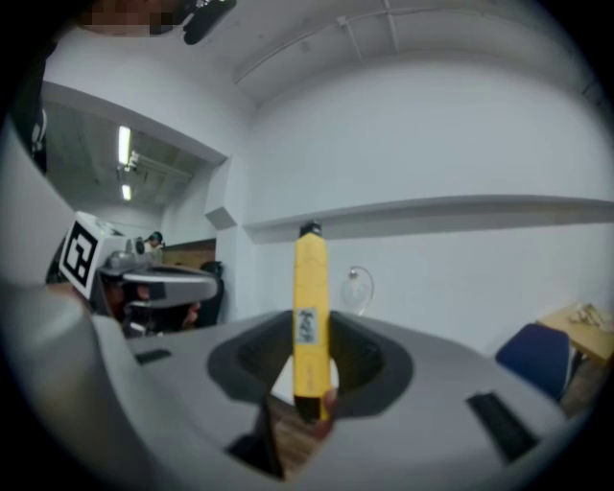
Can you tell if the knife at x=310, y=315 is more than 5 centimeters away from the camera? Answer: Yes
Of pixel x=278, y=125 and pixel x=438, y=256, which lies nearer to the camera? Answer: Pixel x=438, y=256
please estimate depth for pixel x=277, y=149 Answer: 104.9 centimeters
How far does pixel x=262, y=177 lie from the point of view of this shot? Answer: 108.8 centimeters
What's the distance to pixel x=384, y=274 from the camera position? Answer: 74.6 centimeters
